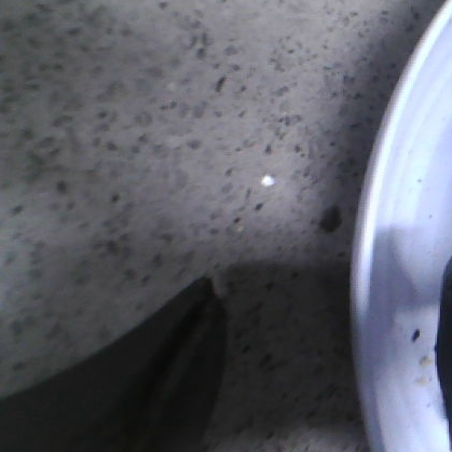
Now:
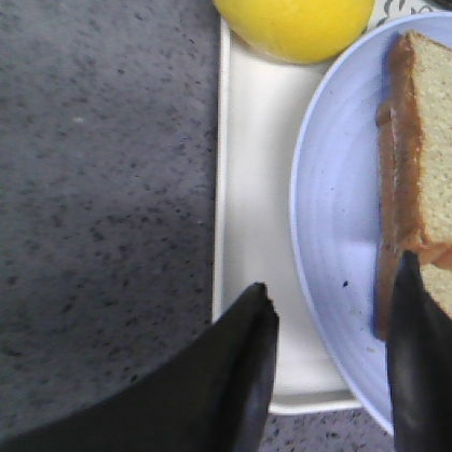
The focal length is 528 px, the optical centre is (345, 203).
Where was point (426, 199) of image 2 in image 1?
moved
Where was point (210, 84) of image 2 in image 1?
out of view
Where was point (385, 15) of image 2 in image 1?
out of view
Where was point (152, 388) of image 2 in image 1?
on the gripper
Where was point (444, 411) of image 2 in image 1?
on the gripper
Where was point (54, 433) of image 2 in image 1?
on the gripper
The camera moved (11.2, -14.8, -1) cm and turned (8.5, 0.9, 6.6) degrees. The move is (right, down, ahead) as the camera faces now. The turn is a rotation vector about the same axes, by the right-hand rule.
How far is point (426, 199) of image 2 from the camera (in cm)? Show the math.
Same point in image 1: it moved, so can't triangulate
Estimated depth ≈ 19.7 cm
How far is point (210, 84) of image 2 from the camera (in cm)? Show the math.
Same point in image 1: out of view, so can't triangulate
Estimated depth ≈ 23.7 cm
